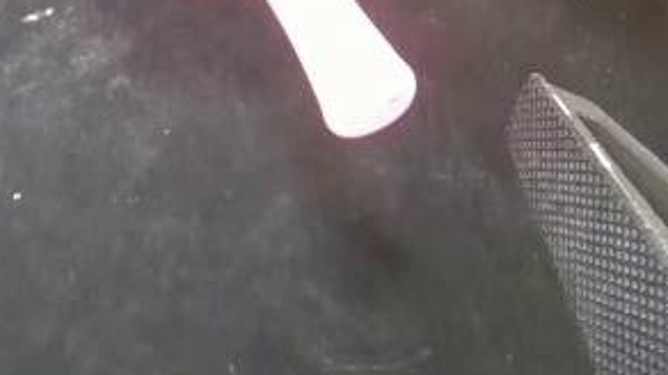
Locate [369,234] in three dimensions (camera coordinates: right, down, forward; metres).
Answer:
(0.009, 0.013, 0.223)

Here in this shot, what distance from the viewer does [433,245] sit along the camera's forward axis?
22.3cm

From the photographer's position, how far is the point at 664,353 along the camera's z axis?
96mm

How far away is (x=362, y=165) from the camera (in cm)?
22.8

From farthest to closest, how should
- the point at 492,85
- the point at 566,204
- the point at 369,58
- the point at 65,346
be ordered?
1. the point at 492,85
2. the point at 65,346
3. the point at 369,58
4. the point at 566,204

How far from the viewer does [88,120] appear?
22.9 centimetres

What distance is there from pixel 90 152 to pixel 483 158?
119 mm

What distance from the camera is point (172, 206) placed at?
22.3cm

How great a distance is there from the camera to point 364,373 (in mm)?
214

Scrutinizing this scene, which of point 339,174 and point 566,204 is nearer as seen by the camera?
point 566,204

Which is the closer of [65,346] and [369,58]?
[369,58]

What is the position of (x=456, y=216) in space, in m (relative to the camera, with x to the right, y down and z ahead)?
(0.034, 0.008, 0.225)

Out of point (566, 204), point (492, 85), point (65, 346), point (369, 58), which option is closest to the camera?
point (566, 204)

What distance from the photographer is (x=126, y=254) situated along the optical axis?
0.721 feet

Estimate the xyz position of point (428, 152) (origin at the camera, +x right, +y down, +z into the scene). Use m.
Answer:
(0.027, -0.011, 0.229)

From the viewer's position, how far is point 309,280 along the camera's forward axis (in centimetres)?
22.0

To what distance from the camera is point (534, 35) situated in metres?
0.239

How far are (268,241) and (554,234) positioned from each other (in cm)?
11.3

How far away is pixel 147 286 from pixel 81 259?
2.3cm

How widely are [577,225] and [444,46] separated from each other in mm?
132

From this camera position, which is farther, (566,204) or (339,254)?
(339,254)
